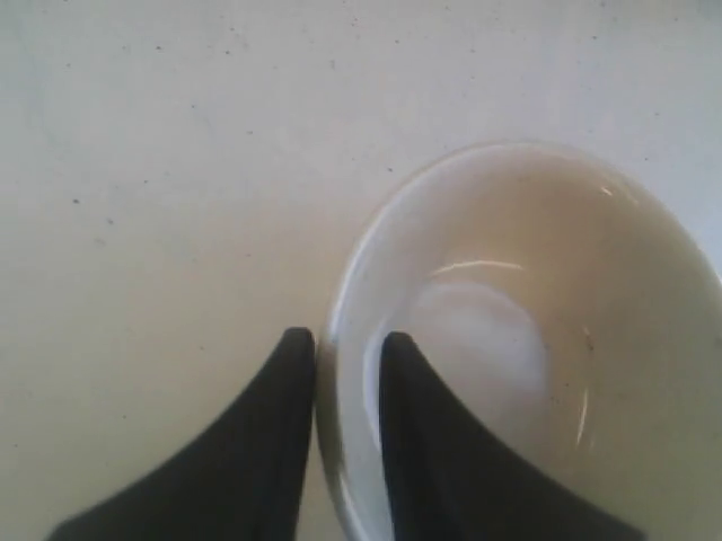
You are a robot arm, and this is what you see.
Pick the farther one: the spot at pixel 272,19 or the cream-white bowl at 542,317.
spot at pixel 272,19
